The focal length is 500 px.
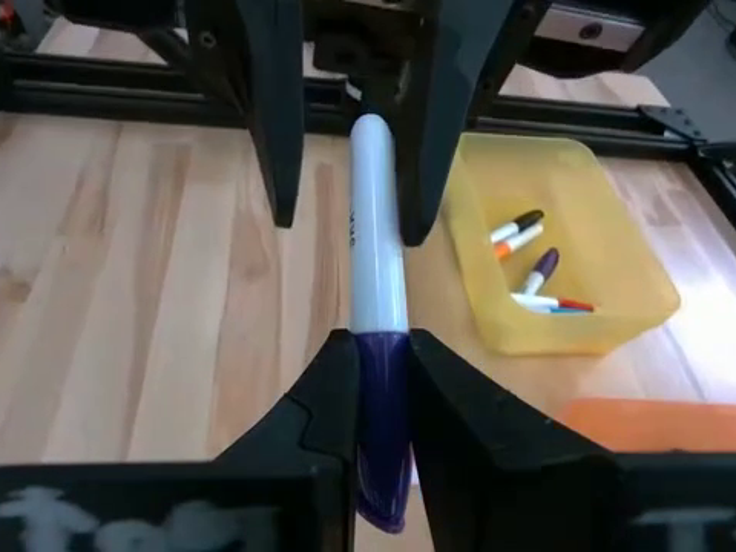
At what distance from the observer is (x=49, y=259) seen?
354 mm

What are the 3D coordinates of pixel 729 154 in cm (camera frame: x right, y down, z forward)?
(38.8, -13.2, 55.4)

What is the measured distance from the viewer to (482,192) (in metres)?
0.471

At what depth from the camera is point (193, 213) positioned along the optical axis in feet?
1.332

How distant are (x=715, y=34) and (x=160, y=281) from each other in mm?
3996

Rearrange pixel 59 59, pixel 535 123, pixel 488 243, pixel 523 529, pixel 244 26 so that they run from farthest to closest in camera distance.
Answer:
pixel 535 123 > pixel 59 59 > pixel 488 243 > pixel 244 26 > pixel 523 529

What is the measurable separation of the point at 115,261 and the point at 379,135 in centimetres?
31.5

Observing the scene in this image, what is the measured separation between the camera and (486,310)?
0.362 meters

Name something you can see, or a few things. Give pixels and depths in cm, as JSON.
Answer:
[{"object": "white-barrelled marker", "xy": [373, 230], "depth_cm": 10.7}]

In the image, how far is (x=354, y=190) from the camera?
11.3 cm

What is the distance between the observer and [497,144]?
44.2 centimetres

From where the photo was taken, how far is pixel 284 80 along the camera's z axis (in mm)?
107

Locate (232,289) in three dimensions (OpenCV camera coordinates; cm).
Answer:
(-10.2, 1.0, 36.7)

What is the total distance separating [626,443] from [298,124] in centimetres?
31.2

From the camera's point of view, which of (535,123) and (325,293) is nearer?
(325,293)

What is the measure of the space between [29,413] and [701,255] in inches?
22.11

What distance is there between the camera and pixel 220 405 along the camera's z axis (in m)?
0.311

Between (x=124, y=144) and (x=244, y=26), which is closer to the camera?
(x=244, y=26)
